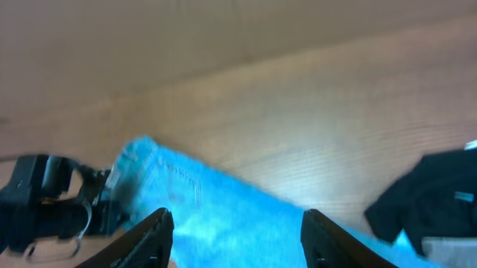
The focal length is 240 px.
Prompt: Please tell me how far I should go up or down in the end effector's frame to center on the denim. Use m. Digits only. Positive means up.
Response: -0.322

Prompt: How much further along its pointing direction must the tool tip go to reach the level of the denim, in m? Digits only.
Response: 0.302

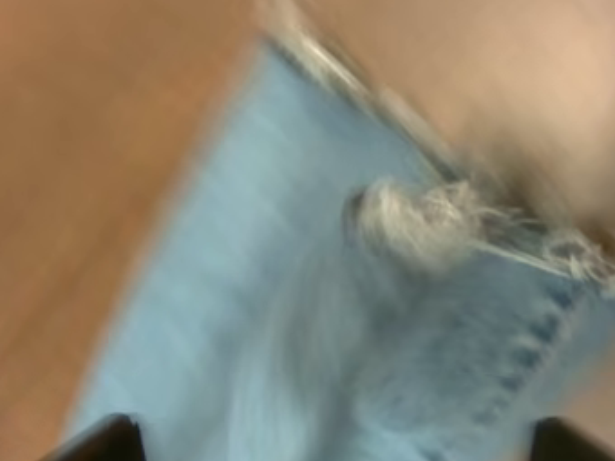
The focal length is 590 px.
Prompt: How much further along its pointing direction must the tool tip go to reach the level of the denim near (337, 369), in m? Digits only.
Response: 0.117

